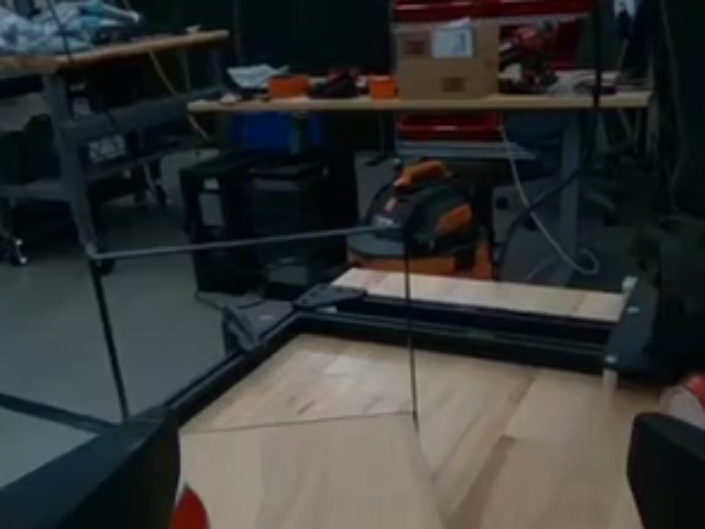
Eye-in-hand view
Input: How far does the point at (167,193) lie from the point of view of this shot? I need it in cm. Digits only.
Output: 439.8
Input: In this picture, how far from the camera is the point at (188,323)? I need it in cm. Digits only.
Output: 301.7
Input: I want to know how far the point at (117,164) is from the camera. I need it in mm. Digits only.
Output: 4102
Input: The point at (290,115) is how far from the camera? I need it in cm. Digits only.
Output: 335.3
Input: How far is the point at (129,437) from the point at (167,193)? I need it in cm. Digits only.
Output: 444.8
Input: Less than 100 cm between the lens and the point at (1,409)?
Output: No.
